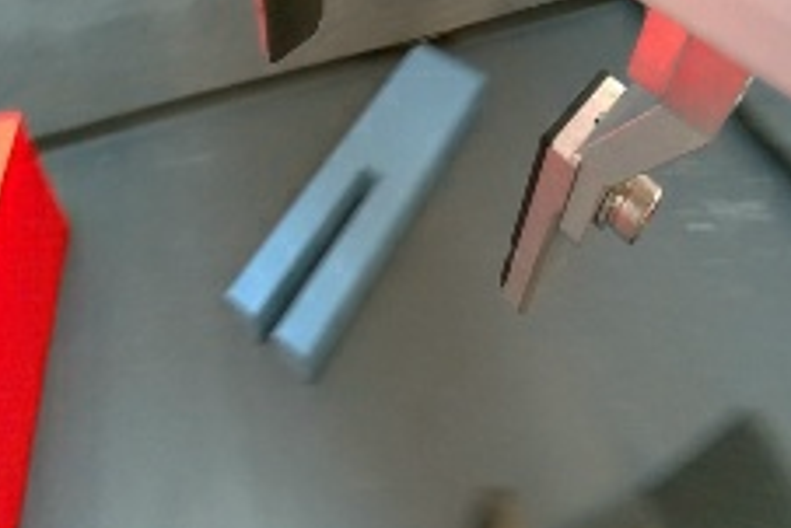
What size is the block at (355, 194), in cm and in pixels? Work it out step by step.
Physical size ~ 14.4 cm
Endpoints: (271, 334), (442, 53)
Size in pixels = sqrt((442 - 271)**2 + (334 - 53)**2) = 329 px
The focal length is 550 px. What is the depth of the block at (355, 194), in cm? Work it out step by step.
Distance = focal length * physical size / size in pixels = 550 * 14.4 / 329 = 24.1 cm
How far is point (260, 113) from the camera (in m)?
0.288
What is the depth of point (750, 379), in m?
0.216
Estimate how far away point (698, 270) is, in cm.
24.2
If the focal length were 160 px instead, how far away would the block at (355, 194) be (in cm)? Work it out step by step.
Distance = focal length * physical size / size in pixels = 160 * 14.4 / 329 = 7.0 cm
